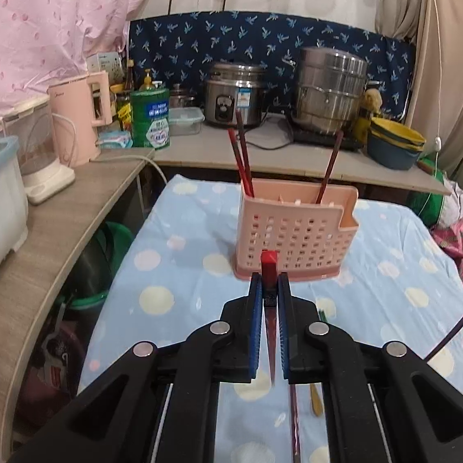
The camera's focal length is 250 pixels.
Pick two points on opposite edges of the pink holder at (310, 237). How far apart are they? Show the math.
True span ≈ 15.5 cm
Edge pixels: (293, 279), (301, 182)
Apparent span = √((301 - 293)² + (279 - 182)²) = 97 px
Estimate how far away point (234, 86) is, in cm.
82.6
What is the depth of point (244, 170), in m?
0.34
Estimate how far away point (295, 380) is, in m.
0.06
